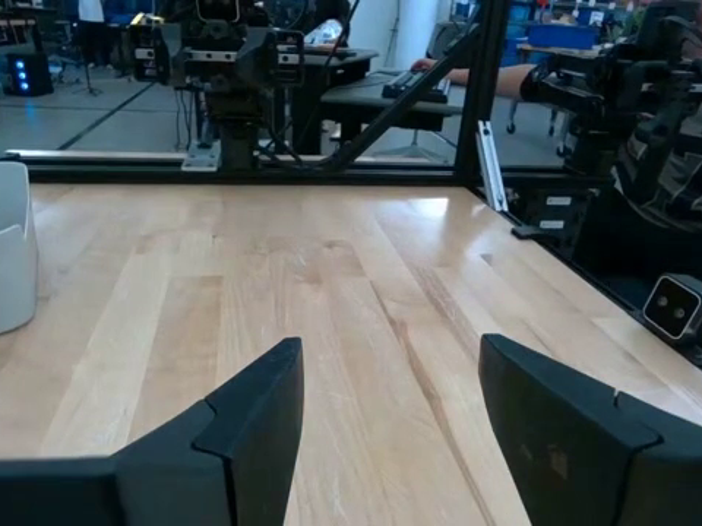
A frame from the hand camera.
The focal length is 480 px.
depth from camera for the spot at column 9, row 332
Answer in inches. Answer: 13.8 in
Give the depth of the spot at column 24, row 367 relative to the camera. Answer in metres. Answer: 0.317 m
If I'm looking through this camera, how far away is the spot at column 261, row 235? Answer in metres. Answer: 0.542 m
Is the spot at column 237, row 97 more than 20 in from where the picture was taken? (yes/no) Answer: yes
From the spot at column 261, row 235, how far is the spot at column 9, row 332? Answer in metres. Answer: 0.261 m
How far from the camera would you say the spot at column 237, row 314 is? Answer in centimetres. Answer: 39.7 cm
